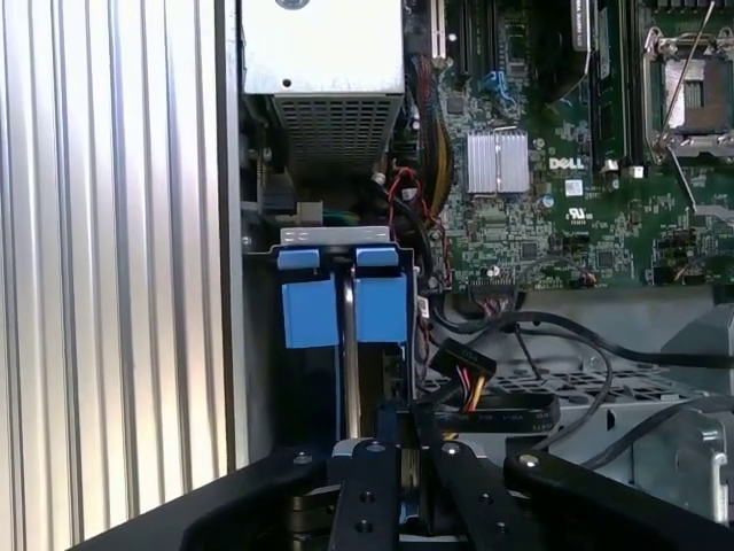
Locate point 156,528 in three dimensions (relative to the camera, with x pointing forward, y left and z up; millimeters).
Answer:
(79, 37, -43)

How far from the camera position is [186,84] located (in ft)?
1.083

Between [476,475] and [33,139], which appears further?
[33,139]

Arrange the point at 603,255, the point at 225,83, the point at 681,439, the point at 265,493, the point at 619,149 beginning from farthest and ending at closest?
the point at 603,255 → the point at 619,149 → the point at 681,439 → the point at 225,83 → the point at 265,493

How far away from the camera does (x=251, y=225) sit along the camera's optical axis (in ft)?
0.616

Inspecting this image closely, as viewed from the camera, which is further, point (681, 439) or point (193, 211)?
point (193, 211)

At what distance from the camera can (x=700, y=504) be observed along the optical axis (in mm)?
198

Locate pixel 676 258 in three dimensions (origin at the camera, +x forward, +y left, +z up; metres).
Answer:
(0.338, -0.233, 0.017)

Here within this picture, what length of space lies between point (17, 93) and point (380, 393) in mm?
337

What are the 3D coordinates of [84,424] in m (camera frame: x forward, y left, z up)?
(0.321, 0.202, -0.102)

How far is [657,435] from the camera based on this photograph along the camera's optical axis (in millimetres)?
230

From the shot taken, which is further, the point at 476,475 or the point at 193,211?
the point at 193,211

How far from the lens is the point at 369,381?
0.189 meters

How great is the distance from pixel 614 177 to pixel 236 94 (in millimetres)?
282

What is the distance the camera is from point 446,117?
324 millimetres

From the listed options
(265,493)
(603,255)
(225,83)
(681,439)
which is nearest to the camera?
(265,493)

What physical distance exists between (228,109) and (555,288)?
259mm

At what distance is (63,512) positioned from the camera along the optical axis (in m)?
0.319

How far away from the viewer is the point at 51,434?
0.320m

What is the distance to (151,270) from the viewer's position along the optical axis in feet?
1.069

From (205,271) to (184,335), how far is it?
0.161 feet

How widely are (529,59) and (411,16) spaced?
0.299ft

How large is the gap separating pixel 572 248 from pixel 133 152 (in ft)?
1.072
